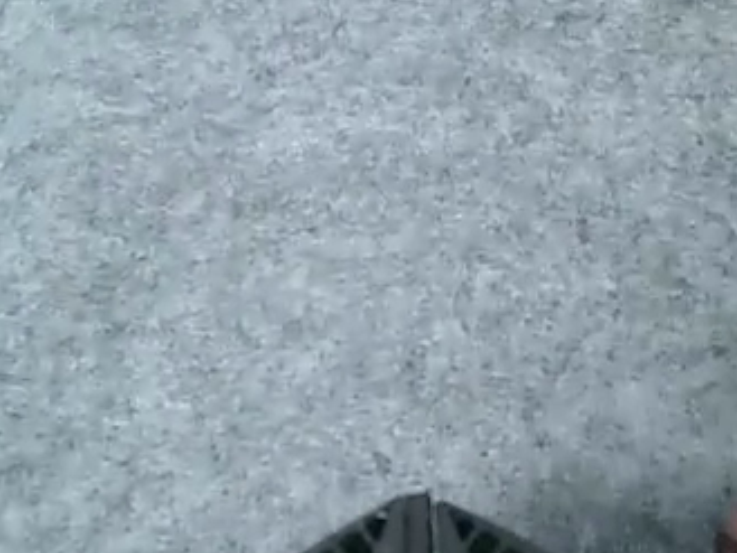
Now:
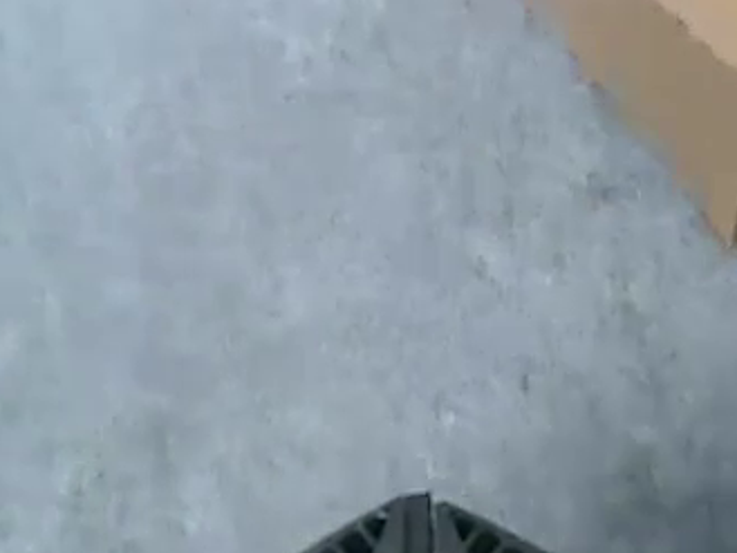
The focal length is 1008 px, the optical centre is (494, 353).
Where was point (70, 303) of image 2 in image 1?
[1, 128]
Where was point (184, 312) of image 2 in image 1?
[144, 140]
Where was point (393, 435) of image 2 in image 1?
[406, 294]
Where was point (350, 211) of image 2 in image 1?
[358, 21]
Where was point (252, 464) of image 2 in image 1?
[221, 327]
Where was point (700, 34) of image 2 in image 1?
out of view
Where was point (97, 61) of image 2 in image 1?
out of view
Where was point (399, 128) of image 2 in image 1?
out of view
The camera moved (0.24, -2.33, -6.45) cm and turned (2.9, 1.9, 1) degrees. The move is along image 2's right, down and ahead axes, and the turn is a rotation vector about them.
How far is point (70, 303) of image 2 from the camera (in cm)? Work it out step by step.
Match in image 1: (1, 128)
Lens distortion: small
Without the rotation = (1, 128) rotated by (-2.9, -1.9, -1) degrees = (-39, 187)
Parallax in y = 187 − 303 = -116 px
Pixels from centre = 187 − 353 = -166 px
Depth = (focal length × move down − pixels from centre × move ahead) / parallax = (1008 × (-2.33) − (-166) × (-6.45)) / (-116) = (-2348.64 − 1070.7) / (-116) = -3419.34 / (-116) = 29.5 cm
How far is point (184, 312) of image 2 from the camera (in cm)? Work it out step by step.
Match in image 1: (144, 140)
Lens distortion: small
Without the rotation = (144, 140) rotated by (-2.9, -1.9, -1) degrees = (106, 197)
Parallax in y = 197 − 312 = -115 px
Pixels from centre = 197 − 353 = -156 px
Depth = (focal length × move down − pixels from centre × move ahead) / parallax = (1008 × (-2.33) − (-156) × (-6.45)) / (-115) = (-2348.64 − 1006.2) / (-115) = -3354.84 / (-115) = 29.2 cm
